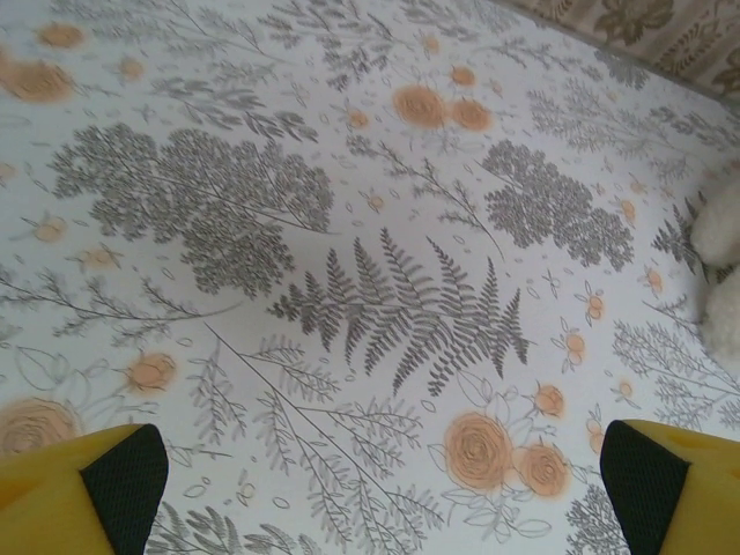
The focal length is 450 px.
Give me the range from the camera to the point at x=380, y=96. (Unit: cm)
By my estimate, the point at x=380, y=96 is 32.7 cm from the camera.

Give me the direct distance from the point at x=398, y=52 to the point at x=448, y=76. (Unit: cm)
The actual distance between the point at x=398, y=52 and the point at x=448, y=76 is close to 4.3 cm.

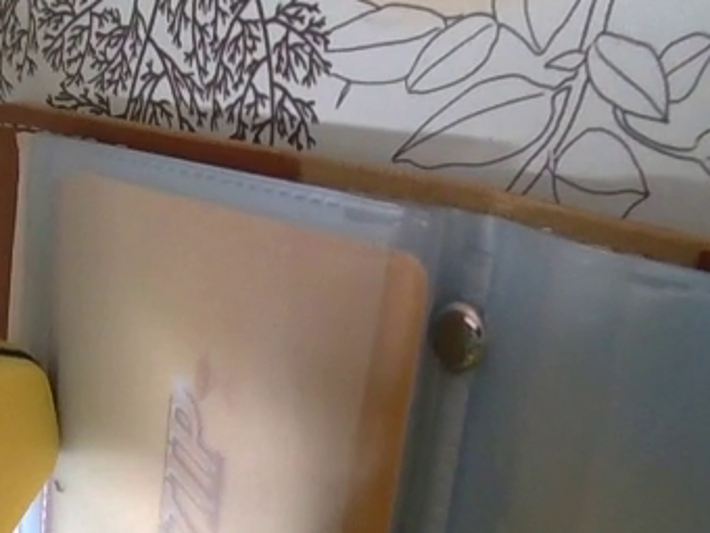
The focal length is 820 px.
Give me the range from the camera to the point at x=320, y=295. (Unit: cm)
By my estimate, the point at x=320, y=295 is 8.3 cm from the camera.

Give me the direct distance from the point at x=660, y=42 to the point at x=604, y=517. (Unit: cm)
The actual distance between the point at x=660, y=42 and the point at x=604, y=517 is close to 4.2 cm.

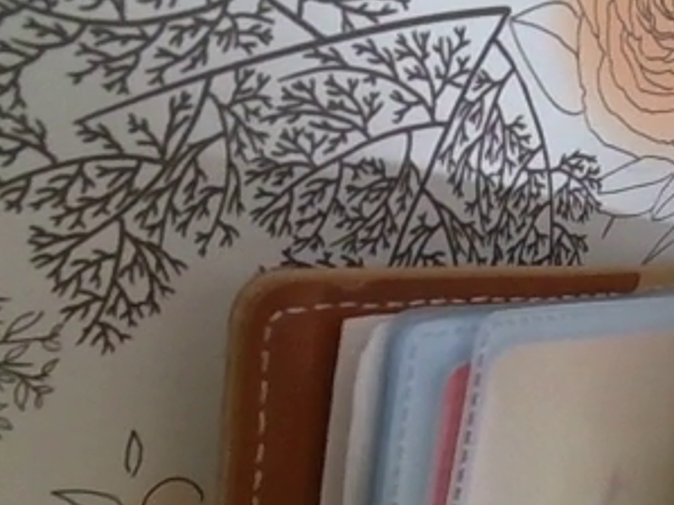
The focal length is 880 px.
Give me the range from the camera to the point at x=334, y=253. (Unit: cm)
By my estimate, the point at x=334, y=253 is 10.0 cm from the camera.

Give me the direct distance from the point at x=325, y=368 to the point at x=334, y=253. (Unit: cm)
The actual distance between the point at x=325, y=368 and the point at x=334, y=253 is close to 1.5 cm.

